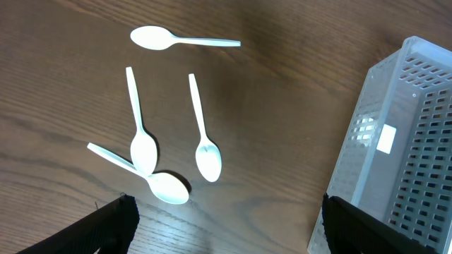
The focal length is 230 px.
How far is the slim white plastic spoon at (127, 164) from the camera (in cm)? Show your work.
Actual size ~ 16.4 cm
Edges: (93, 143), (187, 200)
Size in the image = sqrt((187 - 93)**2 + (200 - 143)**2) = 110 px
Distance = focal length * actual size / size in the image = 230 * 16.4 / 110 = 34.3 cm
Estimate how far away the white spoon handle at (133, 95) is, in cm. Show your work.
Actual size ~ 10.1 cm
Edges: (128, 67), (140, 130)
Size in the image = sqrt((140 - 128)**2 + (130 - 67)**2) = 64 px
Distance = focal length * actual size / size in the image = 230 * 10.1 / 64 = 36.3 cm
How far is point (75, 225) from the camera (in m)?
0.069
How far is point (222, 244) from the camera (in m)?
0.341
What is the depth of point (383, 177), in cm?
37.1
